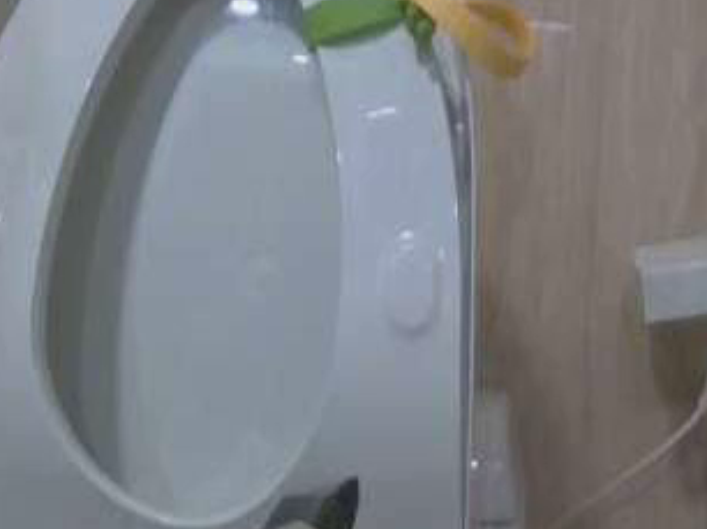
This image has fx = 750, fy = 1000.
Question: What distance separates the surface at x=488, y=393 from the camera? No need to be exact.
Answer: 84 centimetres

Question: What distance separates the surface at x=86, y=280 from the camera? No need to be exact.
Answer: 58 centimetres

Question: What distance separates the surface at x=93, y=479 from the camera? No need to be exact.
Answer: 54 centimetres

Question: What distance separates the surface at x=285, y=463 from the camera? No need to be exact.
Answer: 58 centimetres

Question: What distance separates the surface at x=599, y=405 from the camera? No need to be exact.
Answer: 82 centimetres

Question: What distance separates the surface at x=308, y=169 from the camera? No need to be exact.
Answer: 57 centimetres

